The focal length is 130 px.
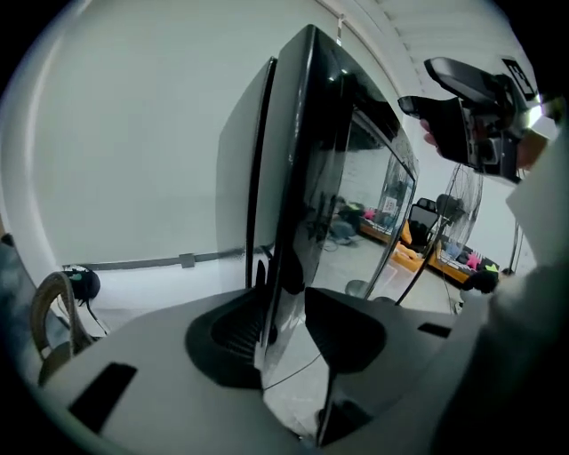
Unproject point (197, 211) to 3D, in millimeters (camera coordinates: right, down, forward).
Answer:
(-424, -69, 589)

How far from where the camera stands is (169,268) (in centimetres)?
58.9

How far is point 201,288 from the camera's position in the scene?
0.571 m

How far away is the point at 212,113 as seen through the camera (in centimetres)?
42.9

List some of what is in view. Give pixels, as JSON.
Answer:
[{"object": "fridge door", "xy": [356, 179]}]

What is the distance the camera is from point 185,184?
50.3 centimetres

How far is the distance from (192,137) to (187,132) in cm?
3.0

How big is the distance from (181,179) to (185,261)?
17.71 inches

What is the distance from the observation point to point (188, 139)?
1.410 feet

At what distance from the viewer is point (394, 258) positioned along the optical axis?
1.279m

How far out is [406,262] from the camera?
47.13 inches

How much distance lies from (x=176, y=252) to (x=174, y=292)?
8.49 inches

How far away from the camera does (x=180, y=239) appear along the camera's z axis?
595 mm

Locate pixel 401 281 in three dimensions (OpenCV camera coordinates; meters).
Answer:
(1.313, 0.631, 1.160)

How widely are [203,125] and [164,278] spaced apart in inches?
29.74
